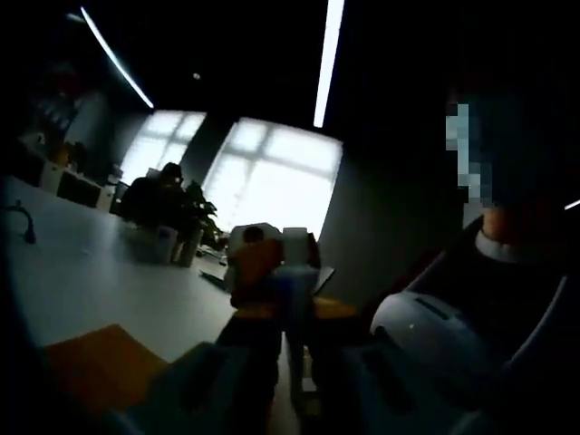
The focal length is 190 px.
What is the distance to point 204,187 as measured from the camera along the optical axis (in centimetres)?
266.8

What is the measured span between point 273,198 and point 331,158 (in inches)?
42.18

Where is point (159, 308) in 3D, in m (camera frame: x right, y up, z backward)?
(-0.284, -0.193, -0.287)

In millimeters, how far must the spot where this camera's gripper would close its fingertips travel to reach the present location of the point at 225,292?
576

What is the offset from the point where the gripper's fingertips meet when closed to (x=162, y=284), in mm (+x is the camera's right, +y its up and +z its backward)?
(-368, -139, -285)

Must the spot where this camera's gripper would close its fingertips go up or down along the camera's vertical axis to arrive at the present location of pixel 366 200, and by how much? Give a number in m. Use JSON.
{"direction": "up", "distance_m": 0.263}

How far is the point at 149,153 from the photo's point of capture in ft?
9.302

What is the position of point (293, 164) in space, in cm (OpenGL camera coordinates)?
(-4.0, 76.5, -275.2)

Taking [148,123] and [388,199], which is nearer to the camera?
[388,199]

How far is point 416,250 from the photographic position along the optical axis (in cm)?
209.5

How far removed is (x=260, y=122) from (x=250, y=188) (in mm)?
1209

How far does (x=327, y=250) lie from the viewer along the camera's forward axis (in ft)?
7.997

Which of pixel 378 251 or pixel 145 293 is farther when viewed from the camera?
pixel 378 251

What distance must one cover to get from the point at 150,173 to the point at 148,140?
49.87 inches

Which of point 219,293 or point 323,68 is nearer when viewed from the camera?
point 219,293

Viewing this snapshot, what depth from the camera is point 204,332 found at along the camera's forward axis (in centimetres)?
29.5

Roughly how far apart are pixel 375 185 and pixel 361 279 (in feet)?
4.337

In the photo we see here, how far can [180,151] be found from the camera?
281.7 cm

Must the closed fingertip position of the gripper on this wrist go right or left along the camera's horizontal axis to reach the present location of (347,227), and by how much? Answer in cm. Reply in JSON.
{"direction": "right", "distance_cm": 69.0}

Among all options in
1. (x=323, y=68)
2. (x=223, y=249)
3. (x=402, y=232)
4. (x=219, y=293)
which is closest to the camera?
(x=219, y=293)

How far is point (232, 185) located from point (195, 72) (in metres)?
1.817

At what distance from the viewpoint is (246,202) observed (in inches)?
103.25

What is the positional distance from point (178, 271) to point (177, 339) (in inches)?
16.57

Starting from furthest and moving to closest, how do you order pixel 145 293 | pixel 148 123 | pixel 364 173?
pixel 148 123 → pixel 364 173 → pixel 145 293

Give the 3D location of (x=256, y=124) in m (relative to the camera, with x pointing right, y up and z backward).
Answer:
(-0.659, 1.547, -2.912)

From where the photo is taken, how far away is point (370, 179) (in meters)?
2.576

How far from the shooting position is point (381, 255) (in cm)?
224.1
